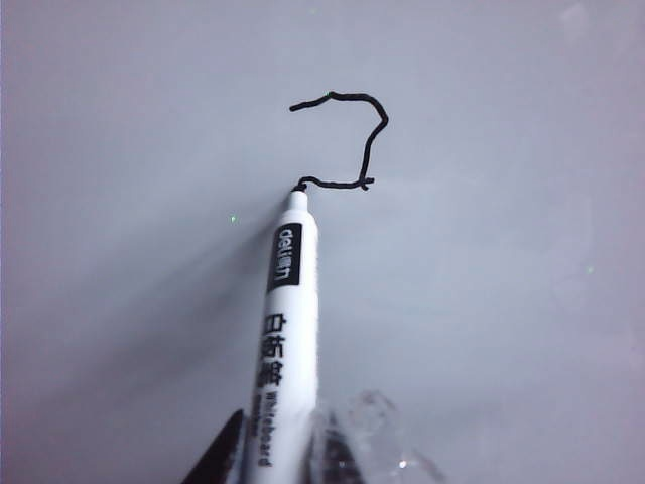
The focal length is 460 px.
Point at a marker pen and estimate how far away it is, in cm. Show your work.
Location: (282, 333)
Endpoints: (261, 336), (317, 343)
Size in pixels = √((317 - 261)² + (343 - 336)²) = 56 px
Real size ≈ 1.3 cm
Distance = focal length × real size / size in pixels = 460 × 1.3 / 56 = 10.7 cm
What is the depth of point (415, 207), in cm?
15.6
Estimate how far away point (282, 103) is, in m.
0.15
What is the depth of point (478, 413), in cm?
17.7
